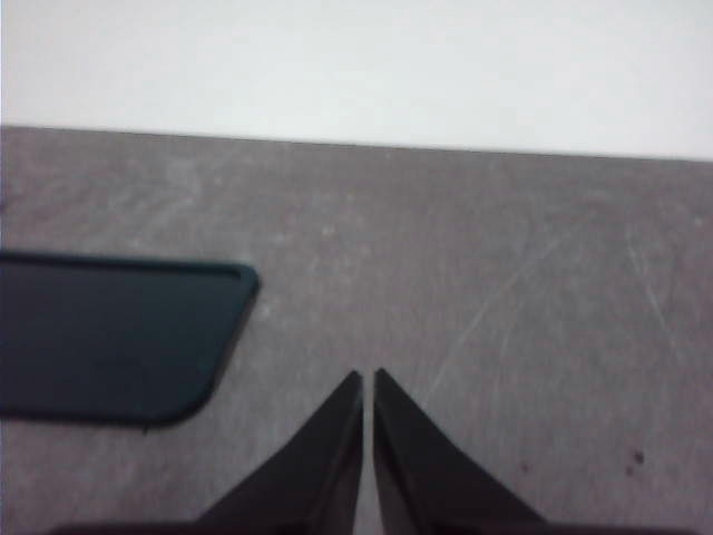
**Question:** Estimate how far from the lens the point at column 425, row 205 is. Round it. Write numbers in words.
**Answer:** fifty-three centimetres

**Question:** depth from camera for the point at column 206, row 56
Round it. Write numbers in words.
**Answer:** sixty-five centimetres

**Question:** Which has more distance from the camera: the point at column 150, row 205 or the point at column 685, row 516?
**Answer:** the point at column 150, row 205

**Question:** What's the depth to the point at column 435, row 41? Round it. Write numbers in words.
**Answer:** sixty-three centimetres

